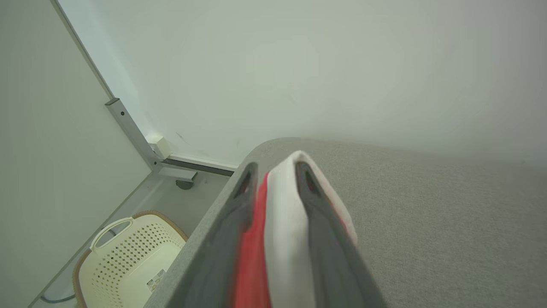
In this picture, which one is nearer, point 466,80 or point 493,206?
point 493,206

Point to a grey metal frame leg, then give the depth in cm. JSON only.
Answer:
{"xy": [133, 132], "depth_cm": 73.8}

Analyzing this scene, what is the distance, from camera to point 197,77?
0.566m

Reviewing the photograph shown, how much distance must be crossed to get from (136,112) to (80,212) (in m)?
0.381

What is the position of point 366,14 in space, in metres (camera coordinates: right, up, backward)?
(0.168, 0.273, -0.365)

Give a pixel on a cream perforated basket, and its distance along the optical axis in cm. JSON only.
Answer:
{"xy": [128, 252], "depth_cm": 61.7}

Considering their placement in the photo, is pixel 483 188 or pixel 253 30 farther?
pixel 253 30

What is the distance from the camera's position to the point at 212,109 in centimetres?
61.9

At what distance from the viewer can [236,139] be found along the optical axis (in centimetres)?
66.0

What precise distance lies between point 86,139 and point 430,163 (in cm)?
89.4

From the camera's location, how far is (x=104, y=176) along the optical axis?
68.1cm

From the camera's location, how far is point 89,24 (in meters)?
0.551

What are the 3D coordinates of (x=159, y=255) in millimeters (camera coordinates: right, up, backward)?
(-364, -289, -635)

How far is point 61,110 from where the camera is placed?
21.17 inches

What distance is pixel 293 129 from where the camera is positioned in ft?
1.866

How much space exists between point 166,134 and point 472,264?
33.76 inches

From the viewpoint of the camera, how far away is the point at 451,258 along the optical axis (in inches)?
8.62

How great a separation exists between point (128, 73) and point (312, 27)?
592mm

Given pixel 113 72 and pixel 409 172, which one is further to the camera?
pixel 113 72
